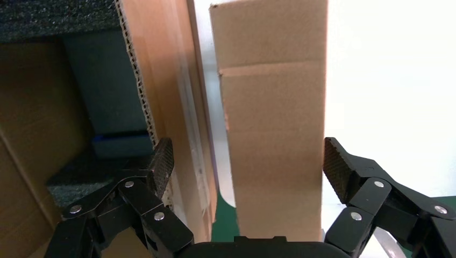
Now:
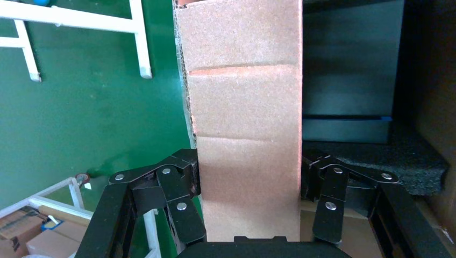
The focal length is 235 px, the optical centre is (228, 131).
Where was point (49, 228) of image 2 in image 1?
out of view
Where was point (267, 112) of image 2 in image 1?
moved
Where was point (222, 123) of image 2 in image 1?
moved
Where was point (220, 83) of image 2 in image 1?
moved
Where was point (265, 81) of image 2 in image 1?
moved
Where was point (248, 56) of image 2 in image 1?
moved
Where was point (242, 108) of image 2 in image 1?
moved
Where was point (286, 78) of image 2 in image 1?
moved
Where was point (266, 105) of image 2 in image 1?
moved
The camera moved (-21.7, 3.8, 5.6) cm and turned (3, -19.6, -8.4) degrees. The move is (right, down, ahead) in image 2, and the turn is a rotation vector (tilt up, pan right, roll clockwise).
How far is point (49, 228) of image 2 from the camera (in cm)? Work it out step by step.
Same point in image 1: out of view, so can't triangulate
Depth by eye ≈ 116.9 cm
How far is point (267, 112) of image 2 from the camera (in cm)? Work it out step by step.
Same point in image 1: it moved, so can't triangulate
Depth by eye ≈ 11.5 cm
